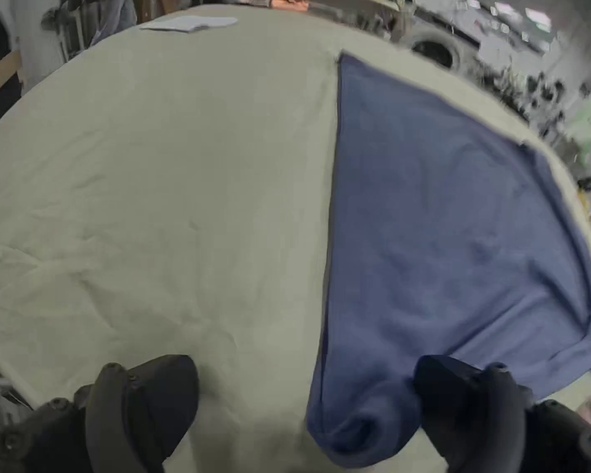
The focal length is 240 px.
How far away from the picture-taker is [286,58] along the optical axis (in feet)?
0.831

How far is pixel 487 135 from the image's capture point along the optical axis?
11.50 inches

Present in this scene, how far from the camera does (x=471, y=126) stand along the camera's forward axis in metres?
0.288

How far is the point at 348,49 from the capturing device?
1.072 ft

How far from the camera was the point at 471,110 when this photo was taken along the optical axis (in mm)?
331

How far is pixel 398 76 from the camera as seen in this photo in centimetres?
30.8
